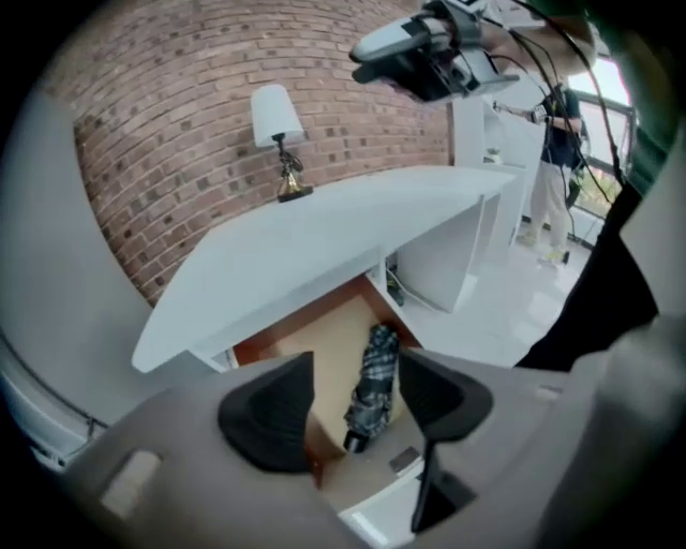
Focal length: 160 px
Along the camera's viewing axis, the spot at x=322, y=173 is sixty-five centimetres out.
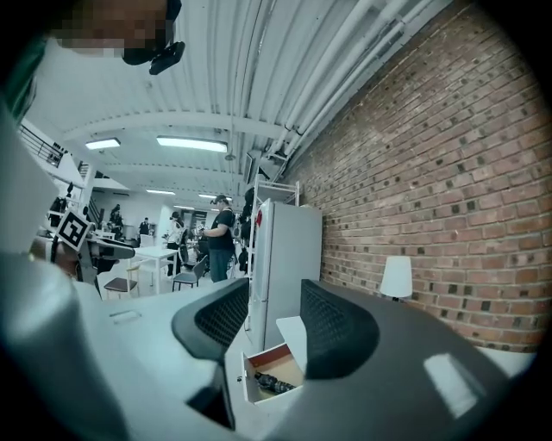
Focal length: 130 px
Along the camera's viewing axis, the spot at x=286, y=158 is two hundred centimetres out.
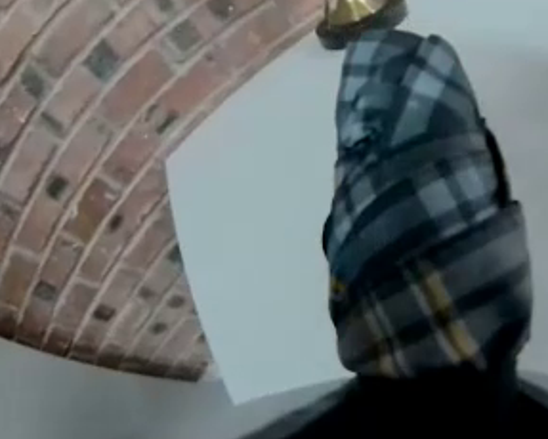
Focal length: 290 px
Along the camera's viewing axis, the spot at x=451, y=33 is twenty-five centimetres out.
